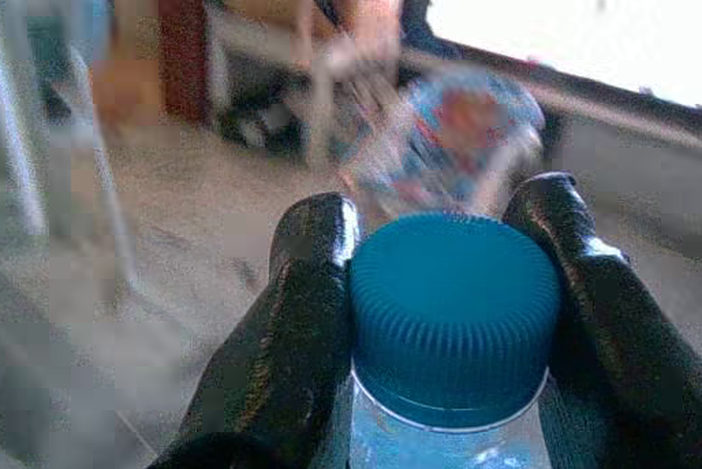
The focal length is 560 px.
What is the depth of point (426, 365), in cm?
6.8
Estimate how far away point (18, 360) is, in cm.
97.0
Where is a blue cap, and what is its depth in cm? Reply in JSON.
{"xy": [455, 294], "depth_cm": 7.3}
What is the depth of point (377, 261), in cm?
7.9
